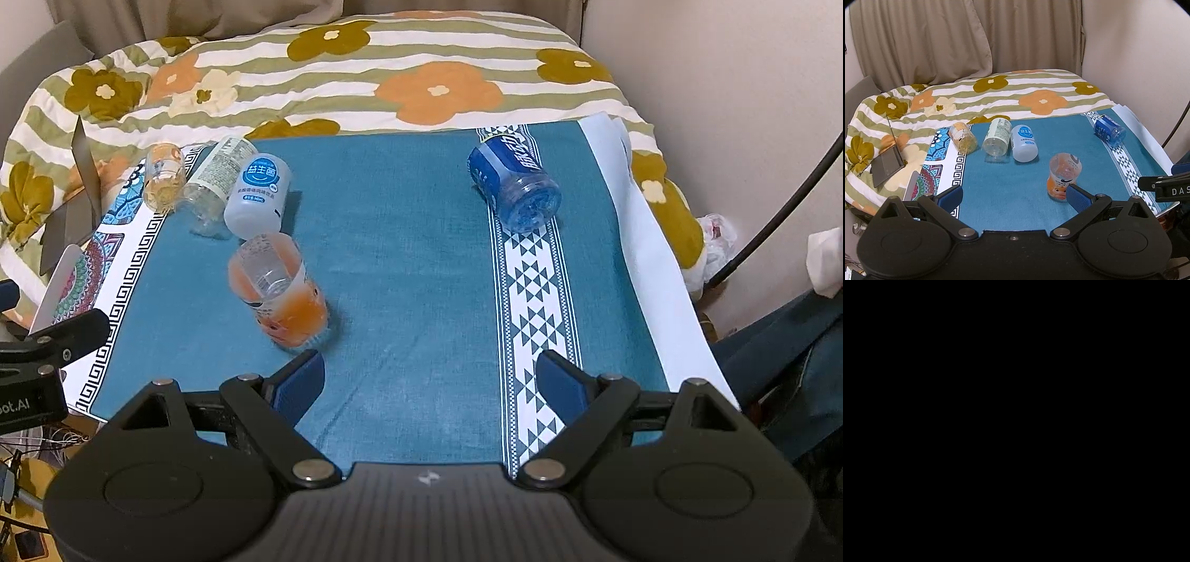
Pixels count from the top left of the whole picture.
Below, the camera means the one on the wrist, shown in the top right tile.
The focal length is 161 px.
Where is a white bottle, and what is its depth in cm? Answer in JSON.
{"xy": [1025, 142], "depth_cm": 35.7}
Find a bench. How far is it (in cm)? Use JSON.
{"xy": [1017, 194], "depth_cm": 33.6}
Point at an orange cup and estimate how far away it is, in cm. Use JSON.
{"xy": [1063, 175], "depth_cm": 26.0}
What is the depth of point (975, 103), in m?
0.99
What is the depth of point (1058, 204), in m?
0.31
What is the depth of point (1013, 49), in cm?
129.0
